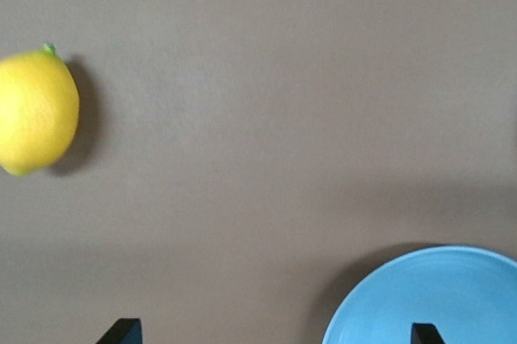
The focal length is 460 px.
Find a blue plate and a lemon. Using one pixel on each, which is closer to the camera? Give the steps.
Blue plate: pixel (504, 326), depth ≈ 35.9 cm
Lemon: pixel (26, 100), depth ≈ 29.1 cm
Compare the depths: 29.1 < 35.9
Closer: lemon
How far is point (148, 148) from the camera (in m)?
0.352
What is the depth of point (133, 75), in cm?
34.8
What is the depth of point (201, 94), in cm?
35.0
